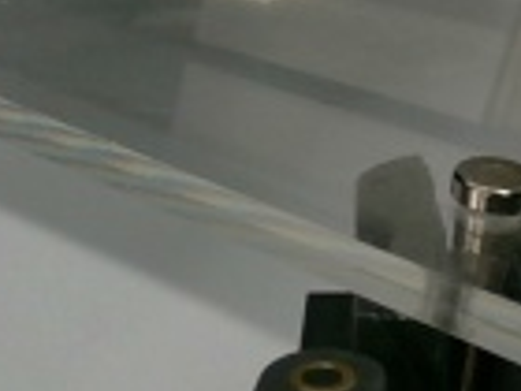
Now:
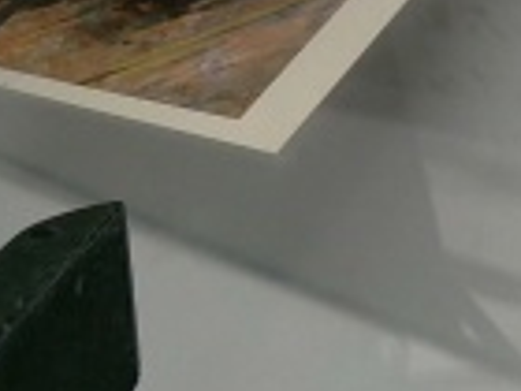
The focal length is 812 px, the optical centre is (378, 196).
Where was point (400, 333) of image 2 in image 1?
hidden
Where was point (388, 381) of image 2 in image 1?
out of view
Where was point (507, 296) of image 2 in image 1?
hidden
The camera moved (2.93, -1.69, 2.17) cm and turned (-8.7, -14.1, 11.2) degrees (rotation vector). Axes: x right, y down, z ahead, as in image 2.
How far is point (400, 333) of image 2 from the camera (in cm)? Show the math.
Match in image 1: hidden, so can't triangulate
Depth: about 16.0 cm
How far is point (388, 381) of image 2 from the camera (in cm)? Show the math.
Match in image 1: out of view, so can't triangulate
Depth: about 15.6 cm
